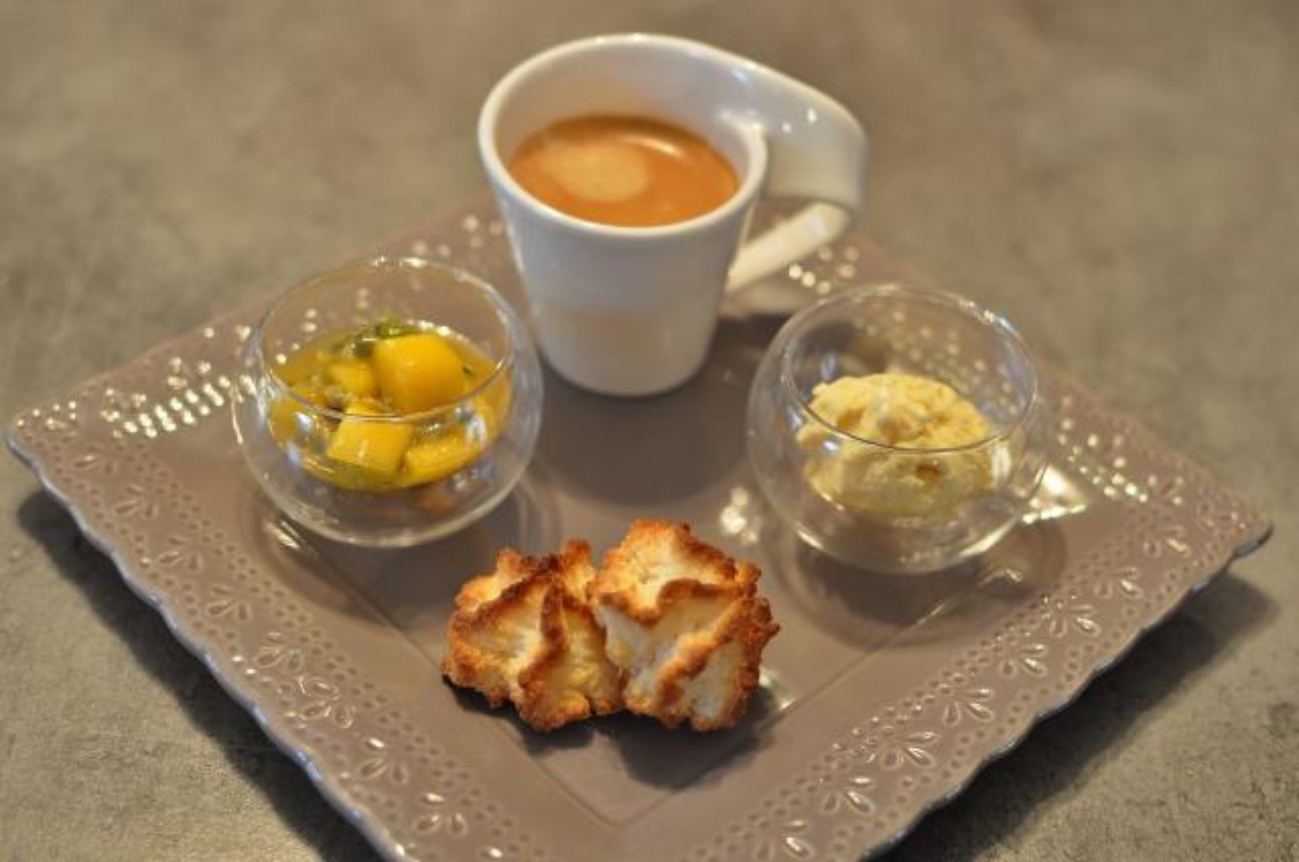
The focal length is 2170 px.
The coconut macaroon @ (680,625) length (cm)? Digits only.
4.7
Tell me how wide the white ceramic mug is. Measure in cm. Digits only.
7.7
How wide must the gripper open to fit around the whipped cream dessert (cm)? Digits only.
4.4
